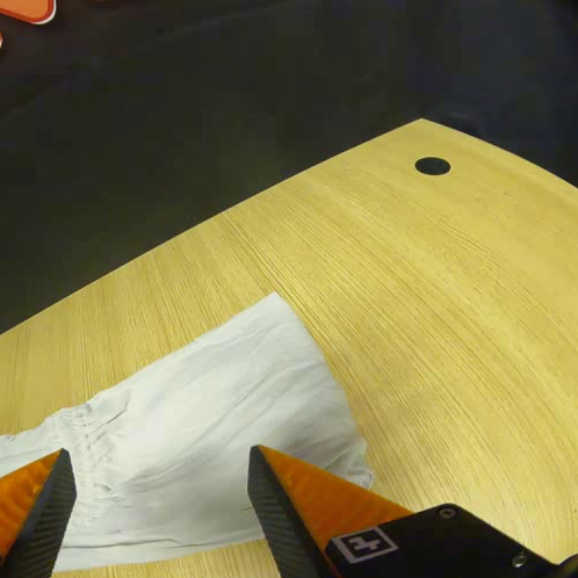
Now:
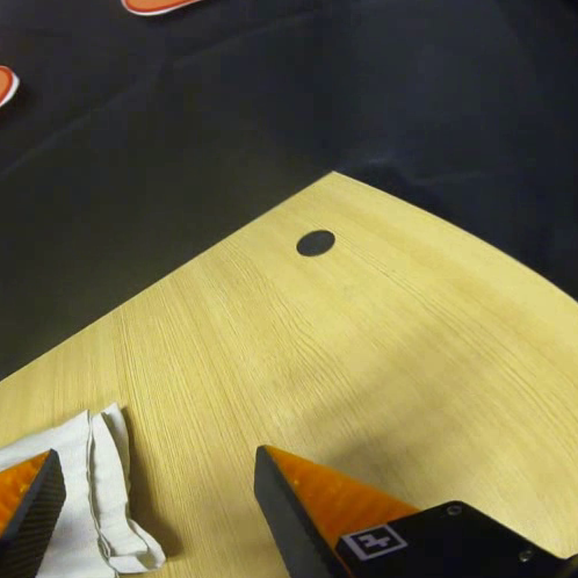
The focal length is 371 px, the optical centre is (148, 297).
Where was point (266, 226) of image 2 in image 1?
[375, 151]
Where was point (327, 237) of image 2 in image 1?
[442, 162]
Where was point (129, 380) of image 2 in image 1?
[275, 278]
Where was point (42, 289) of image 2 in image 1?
[158, 181]
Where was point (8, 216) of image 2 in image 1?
[153, 87]
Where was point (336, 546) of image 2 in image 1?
on the gripper
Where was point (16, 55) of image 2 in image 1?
out of view
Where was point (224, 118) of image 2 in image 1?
[359, 50]
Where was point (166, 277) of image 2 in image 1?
[280, 189]
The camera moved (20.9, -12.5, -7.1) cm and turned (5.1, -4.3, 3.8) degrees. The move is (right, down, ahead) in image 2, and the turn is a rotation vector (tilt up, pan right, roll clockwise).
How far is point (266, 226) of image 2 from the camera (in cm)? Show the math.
In image 1: (375, 151)
Lens distortion: too large to triangulate
Depth ≈ 54.8 cm
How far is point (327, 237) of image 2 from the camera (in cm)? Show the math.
In image 1: (442, 162)
Lens distortion: too large to triangulate
Depth ≈ 44.8 cm
